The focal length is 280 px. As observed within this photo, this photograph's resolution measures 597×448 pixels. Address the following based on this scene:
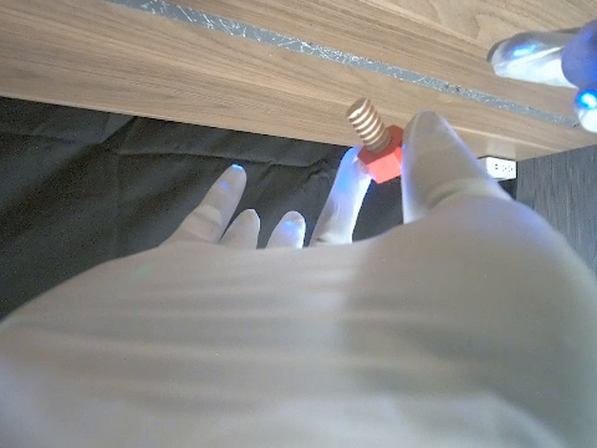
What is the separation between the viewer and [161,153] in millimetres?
481

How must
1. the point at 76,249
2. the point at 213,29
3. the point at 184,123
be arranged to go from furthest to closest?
the point at 184,123 > the point at 76,249 > the point at 213,29

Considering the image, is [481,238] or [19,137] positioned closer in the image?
[481,238]

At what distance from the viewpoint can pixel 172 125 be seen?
0.489 m

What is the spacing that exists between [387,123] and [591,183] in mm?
1311

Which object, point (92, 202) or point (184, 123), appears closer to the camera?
point (92, 202)

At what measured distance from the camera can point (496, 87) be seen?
0.430 metres

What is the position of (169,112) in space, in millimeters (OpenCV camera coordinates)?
(-213, -169, 451)

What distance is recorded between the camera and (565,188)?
1359 millimetres

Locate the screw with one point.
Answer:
[370,135]

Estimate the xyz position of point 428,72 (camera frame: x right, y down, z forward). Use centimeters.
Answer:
(17.0, -18.4, 38.1)

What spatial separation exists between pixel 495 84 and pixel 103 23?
1.628 feet

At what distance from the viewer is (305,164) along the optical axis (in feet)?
2.014

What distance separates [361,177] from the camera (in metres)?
0.134

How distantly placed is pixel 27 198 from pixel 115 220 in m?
0.116

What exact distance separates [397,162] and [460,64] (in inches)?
13.14

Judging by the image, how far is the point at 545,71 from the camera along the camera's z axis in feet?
0.559

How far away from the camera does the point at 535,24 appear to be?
11.96 inches
